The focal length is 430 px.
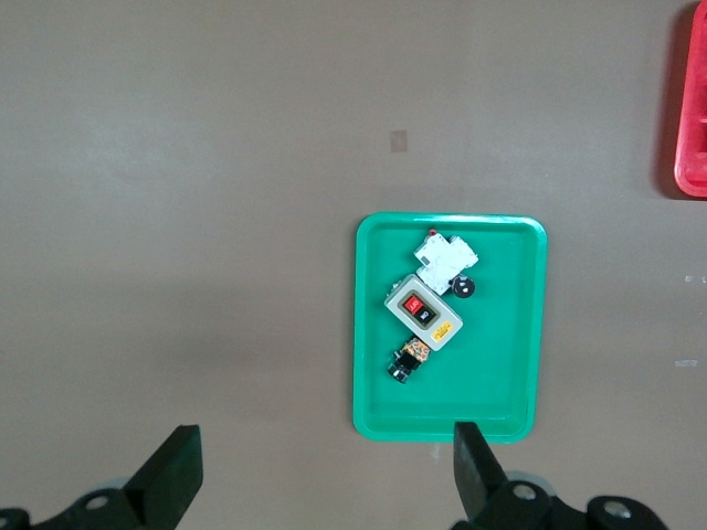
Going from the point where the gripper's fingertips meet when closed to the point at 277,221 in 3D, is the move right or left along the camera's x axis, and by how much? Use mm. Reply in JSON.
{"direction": "left", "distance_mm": 102}

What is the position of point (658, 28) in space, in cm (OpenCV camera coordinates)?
(40.6, -32.5, 57.2)

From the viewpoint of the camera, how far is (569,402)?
0.640m

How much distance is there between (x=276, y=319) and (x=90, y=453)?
0.364 meters

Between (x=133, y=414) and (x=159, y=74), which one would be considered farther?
(x=133, y=414)

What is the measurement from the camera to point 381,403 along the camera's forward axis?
25.19 inches

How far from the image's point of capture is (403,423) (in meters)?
0.634

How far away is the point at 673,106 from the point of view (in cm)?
58.5

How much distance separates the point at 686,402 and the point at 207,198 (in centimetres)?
77.2

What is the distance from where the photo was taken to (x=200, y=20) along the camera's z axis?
0.575 meters

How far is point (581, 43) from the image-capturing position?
0.575 m

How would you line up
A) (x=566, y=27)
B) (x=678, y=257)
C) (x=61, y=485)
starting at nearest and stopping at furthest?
1. (x=566, y=27)
2. (x=678, y=257)
3. (x=61, y=485)

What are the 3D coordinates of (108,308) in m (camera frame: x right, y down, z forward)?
(-0.365, 0.057, 0.626)

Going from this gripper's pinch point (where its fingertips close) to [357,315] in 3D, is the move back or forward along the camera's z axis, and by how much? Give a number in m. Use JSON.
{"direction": "forward", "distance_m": 0.432}

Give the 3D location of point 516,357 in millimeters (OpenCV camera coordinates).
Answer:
(234, 128, 626)

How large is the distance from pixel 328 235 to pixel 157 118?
11.34 inches

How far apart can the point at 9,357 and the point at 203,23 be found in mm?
564

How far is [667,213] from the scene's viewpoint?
1.983 ft

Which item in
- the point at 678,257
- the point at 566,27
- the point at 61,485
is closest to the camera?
the point at 566,27

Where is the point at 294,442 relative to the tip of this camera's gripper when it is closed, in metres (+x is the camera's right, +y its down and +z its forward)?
(-0.085, 0.200, 0.486)

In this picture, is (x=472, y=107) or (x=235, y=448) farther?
(x=235, y=448)

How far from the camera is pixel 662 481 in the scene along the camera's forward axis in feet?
2.151

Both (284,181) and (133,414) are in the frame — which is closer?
(284,181)

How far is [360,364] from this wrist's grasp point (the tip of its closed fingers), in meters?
0.447

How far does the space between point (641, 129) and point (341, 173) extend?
0.421 meters

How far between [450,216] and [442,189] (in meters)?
0.042

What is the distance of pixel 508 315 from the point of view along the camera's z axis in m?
0.620
